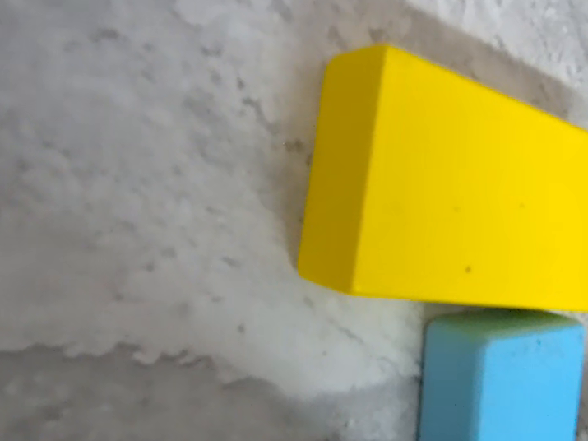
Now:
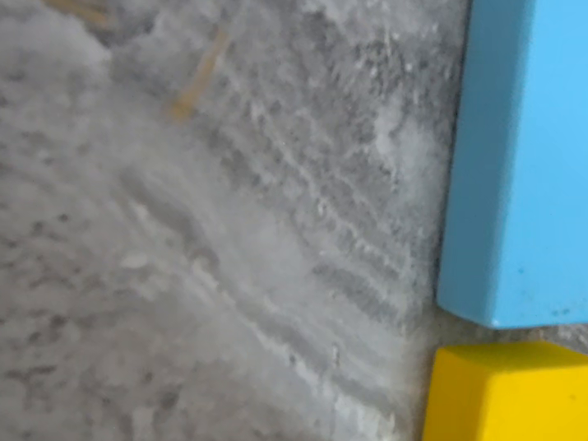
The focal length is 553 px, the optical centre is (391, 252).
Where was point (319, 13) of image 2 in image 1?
out of view
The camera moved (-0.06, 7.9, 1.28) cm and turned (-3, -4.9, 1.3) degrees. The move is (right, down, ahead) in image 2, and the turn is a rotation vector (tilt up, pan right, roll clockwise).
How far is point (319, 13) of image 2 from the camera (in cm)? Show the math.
In image 1: out of view, so can't triangulate
Depth by eye ≈ 7.6 cm
